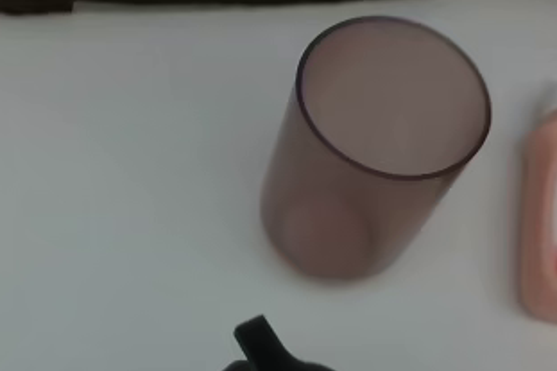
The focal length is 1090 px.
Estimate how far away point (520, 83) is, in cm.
54.1
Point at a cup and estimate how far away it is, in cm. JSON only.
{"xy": [389, 110], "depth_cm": 40.2}
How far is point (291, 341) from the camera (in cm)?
45.7
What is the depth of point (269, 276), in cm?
47.0
